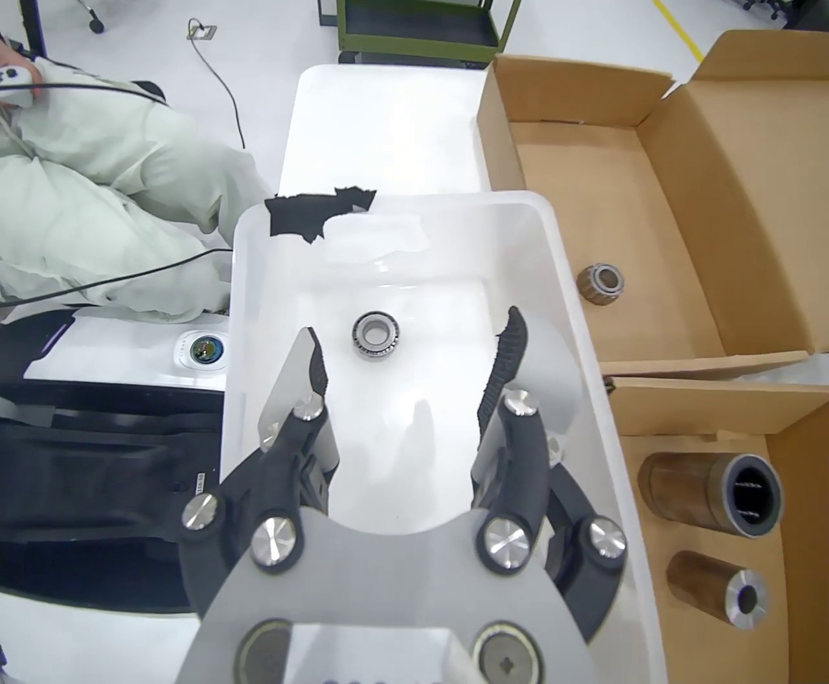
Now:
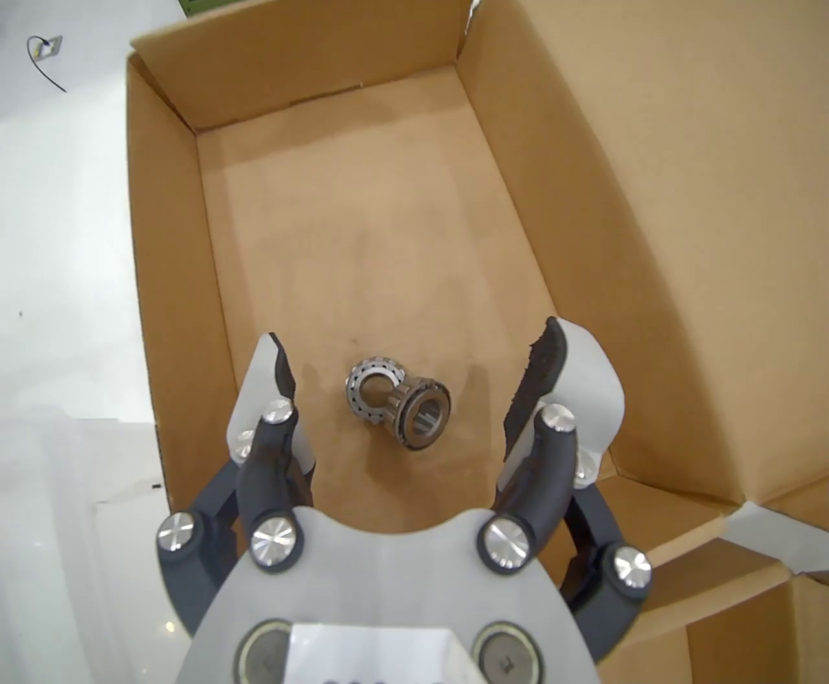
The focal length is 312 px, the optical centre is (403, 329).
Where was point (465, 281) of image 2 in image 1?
[643, 240]
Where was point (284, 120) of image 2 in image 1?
[536, 128]
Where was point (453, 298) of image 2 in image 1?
[637, 247]
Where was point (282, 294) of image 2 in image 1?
hidden
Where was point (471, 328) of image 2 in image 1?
[647, 265]
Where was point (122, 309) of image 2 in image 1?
[427, 204]
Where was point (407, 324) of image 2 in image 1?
[611, 254]
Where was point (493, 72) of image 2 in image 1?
[668, 136]
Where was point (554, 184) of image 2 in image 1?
[705, 197]
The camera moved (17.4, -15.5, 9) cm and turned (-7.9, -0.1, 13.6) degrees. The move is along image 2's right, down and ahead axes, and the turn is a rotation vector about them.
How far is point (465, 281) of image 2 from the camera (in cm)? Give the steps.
Same point in image 1: (643, 240)
Lens distortion: too large to triangulate
Depth by eye ≈ 18.9 cm
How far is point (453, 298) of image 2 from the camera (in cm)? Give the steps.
Same point in image 1: (637, 247)
Lens distortion: too large to triangulate
Depth by eye ≈ 18.7 cm
